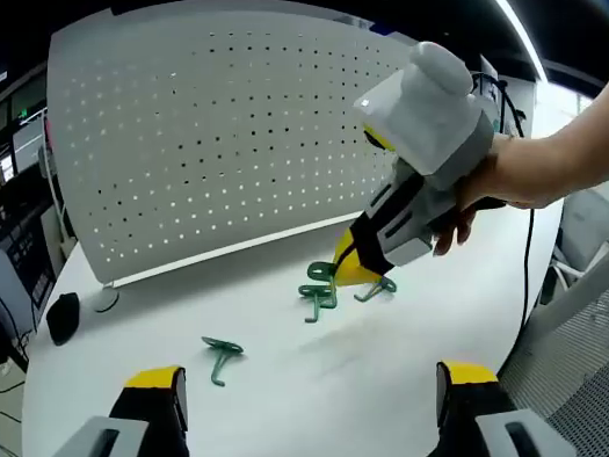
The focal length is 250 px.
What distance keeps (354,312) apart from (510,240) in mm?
421

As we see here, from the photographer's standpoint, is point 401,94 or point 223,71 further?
point 223,71

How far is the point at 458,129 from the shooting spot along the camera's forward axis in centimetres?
11.1

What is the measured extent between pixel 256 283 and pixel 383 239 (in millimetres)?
197

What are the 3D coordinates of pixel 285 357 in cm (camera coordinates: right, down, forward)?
(-1.9, 12.5, 21.4)

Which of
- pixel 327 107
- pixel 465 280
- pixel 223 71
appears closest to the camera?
pixel 223 71

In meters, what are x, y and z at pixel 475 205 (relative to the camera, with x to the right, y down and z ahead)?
(0.138, -0.022, 0.165)

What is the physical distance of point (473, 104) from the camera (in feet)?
0.347

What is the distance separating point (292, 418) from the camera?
0.157 m

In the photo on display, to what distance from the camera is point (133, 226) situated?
0.956ft

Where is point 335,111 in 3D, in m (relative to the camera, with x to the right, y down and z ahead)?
(0.050, -0.193, 0.370)

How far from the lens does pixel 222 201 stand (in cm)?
34.7

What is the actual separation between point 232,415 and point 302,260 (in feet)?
0.782

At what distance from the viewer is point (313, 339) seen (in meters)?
0.234

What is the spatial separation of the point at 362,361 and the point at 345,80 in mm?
401

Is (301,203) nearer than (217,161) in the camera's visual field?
No

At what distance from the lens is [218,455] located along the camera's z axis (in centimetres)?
12.2

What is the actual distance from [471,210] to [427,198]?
5.7 cm

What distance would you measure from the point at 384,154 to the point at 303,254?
259 mm

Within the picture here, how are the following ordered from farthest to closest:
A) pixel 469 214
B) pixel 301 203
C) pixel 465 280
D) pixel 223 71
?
pixel 301 203
pixel 465 280
pixel 223 71
pixel 469 214

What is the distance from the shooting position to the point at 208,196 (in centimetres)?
33.4

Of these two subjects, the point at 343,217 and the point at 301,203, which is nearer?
the point at 301,203

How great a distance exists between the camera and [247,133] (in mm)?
324
